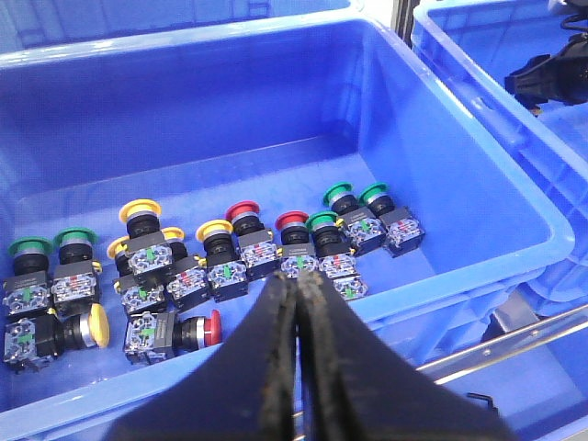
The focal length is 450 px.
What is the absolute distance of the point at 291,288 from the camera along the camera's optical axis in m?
0.108

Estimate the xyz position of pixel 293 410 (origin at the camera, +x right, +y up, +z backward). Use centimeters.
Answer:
(0.0, -3.8, -8.2)

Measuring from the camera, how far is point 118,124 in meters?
0.472

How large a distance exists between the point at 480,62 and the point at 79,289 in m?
0.537

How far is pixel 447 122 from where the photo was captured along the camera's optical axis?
0.389 metres

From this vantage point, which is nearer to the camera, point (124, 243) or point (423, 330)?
point (423, 330)

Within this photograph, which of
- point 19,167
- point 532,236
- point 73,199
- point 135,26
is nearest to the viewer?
point 532,236

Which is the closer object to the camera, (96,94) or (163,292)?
(163,292)

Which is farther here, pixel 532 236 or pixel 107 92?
pixel 107 92

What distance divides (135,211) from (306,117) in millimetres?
240

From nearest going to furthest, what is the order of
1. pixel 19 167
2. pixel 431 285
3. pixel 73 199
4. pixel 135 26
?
pixel 431 285 < pixel 19 167 < pixel 73 199 < pixel 135 26

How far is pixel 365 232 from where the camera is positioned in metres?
0.458

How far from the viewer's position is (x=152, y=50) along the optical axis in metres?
0.425

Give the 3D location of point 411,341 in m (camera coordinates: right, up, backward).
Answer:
(0.091, -0.111, -0.355)

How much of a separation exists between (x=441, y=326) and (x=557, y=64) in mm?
326

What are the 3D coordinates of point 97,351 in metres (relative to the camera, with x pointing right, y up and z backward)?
(-0.170, -0.131, -0.393)

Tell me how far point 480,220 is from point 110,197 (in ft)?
1.260

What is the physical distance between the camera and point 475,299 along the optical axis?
0.324 m

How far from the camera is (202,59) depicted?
448 millimetres

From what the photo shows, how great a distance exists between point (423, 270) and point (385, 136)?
151 millimetres

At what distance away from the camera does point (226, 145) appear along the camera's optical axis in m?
0.546

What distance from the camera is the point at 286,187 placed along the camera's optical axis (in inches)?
20.95

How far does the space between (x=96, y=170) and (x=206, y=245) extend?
166 mm
